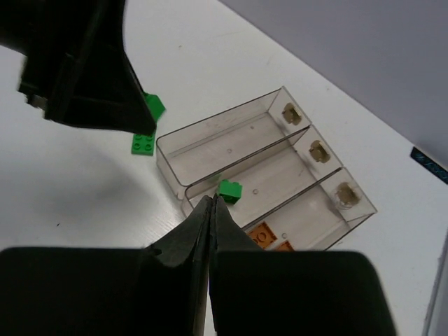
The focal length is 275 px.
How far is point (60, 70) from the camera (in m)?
0.166
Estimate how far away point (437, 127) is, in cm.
50.5
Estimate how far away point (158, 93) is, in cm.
45.5
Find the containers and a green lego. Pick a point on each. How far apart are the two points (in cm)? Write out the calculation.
Containers: pixel (266, 168), depth ~ 44.7 cm
Green lego: pixel (230, 189), depth ~ 38.0 cm
Difference across the image ~ 6.7 cm
Depth difference = 44.7 - 38.0 = 6.7 cm
Total distance = sqrt(difference across the image**2 + depth difference**2) = sqrt(6.7**2 + 6.7**2) = 9.5 cm
